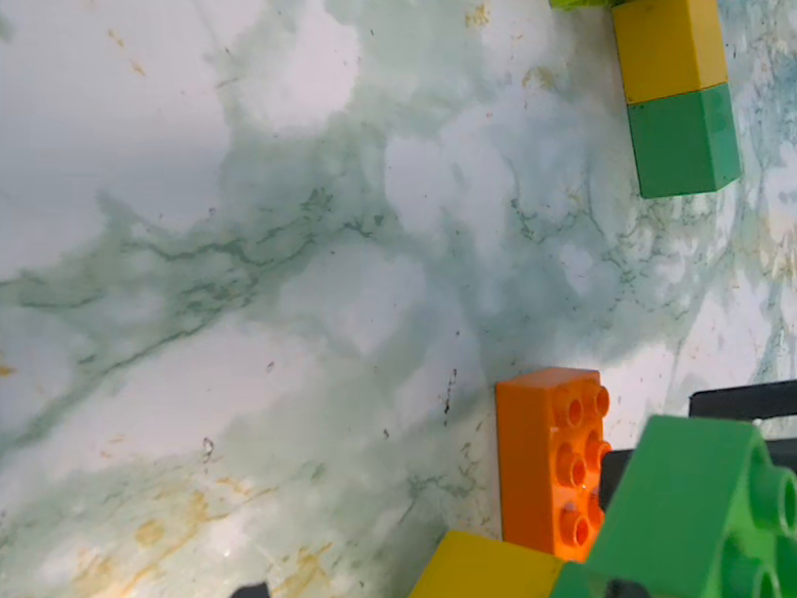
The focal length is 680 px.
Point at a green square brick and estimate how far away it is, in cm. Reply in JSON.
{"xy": [682, 128], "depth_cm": 27.4}
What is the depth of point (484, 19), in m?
0.218
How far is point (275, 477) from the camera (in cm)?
15.2
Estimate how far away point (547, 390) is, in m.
0.199
